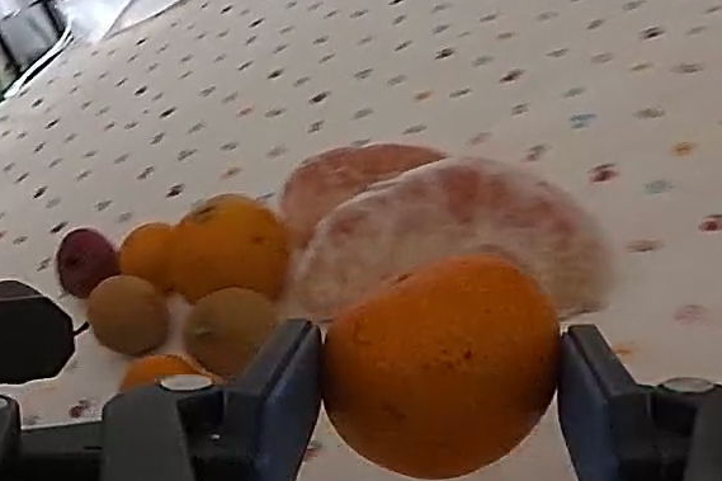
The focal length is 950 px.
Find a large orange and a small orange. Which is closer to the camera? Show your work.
Large orange: at (443, 368), depth ≈ 12.1 cm
Small orange: at (225, 243), depth ≈ 27.6 cm
Comparison: 12.1 < 27.6
Answer: large orange
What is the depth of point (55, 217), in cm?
39.0
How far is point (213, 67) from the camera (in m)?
0.475
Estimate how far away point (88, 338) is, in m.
0.305
